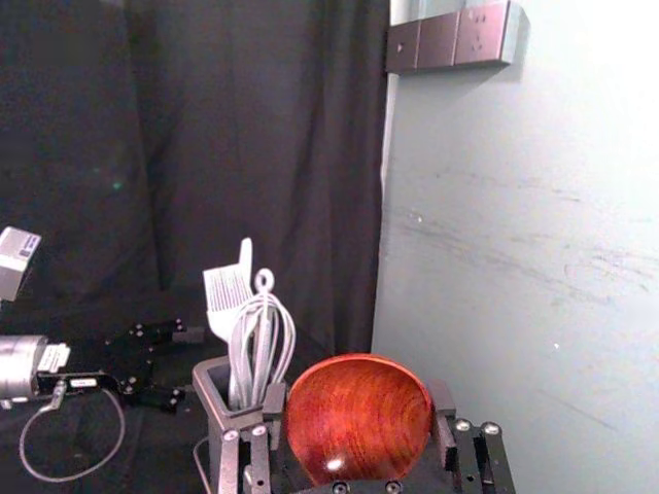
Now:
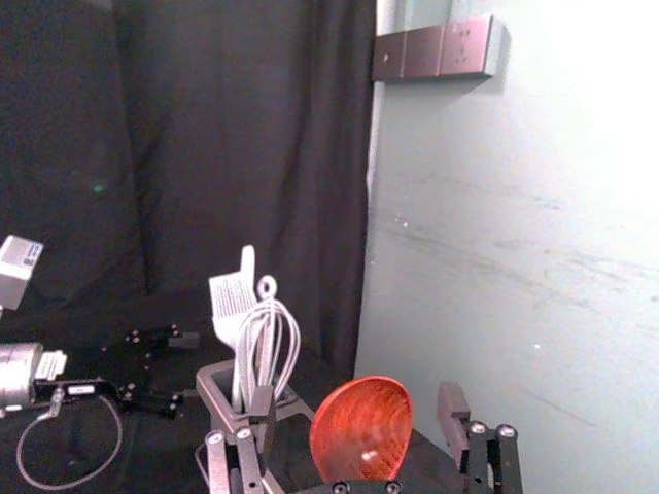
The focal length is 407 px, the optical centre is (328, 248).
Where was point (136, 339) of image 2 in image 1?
[139, 332]
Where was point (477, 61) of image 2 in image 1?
[493, 48]
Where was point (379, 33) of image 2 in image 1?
[393, 23]
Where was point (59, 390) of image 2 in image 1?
[61, 383]
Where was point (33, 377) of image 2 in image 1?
[36, 369]
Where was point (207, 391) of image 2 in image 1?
[202, 387]
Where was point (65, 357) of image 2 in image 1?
[68, 350]
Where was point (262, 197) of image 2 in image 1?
[274, 192]
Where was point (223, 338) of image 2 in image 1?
[218, 332]
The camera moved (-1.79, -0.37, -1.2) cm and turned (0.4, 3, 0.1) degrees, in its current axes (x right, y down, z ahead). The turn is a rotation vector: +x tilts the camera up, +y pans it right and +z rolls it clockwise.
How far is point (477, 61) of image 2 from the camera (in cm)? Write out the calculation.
Same point in image 1: (493, 48)
Lens distortion: small
Corrected for the turn = (493, 48) rotated by (-0.4, -3, -0.1) degrees = (468, 55)
Shift in x = 468 − 477 = -9 px, too small to triangulate
Depth ≈ 67.4 cm
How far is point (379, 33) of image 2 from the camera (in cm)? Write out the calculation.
Same point in image 1: (393, 23)
Lens distortion: small
Corrected for the turn = (393, 23) rotated by (-0.4, -3, -0.1) degrees = (371, 28)
Shift in x = 371 − 379 = -8 px, too small to triangulate
Depth ≈ 84.7 cm
